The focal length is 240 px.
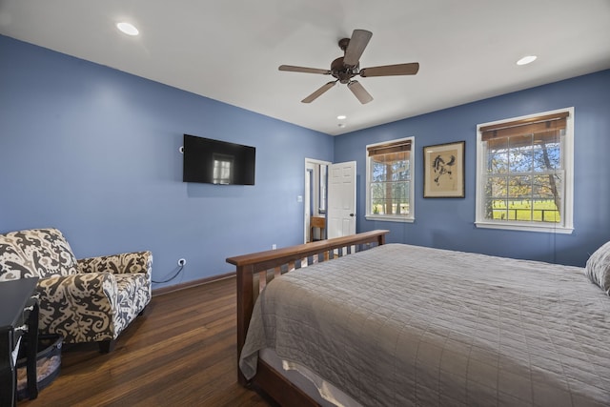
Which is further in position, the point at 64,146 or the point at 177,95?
the point at 177,95

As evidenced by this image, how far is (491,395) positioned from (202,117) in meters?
3.80

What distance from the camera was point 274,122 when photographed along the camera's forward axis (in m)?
4.26

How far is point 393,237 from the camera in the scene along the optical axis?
14.5 feet

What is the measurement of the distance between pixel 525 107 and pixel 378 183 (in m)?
2.31

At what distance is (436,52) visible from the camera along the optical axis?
2.33 metres

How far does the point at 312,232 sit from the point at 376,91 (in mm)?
4173

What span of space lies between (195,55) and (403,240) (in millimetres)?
4061

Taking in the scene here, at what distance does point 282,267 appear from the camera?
66.7 inches

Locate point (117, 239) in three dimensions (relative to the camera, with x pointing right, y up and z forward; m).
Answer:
(-2.14, -0.41, 2.71)

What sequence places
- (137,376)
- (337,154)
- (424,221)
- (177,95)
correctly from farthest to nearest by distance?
(337,154), (424,221), (177,95), (137,376)

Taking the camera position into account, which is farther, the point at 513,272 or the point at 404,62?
the point at 404,62

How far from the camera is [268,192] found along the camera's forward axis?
420 cm

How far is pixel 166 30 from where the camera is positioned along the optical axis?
6.72ft

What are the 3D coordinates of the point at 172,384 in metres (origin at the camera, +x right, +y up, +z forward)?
(-0.86, -1.19, 1.55)

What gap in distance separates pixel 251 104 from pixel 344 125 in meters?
1.88

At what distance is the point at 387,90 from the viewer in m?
3.11

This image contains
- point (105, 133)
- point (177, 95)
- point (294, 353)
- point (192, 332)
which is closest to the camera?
point (294, 353)

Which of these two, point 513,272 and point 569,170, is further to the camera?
point 569,170

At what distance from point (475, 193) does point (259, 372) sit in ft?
12.0

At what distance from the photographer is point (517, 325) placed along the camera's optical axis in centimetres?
93

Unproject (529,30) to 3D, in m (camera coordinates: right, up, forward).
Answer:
(1.91, 1.47, 2.02)

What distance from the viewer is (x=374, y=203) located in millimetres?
4754
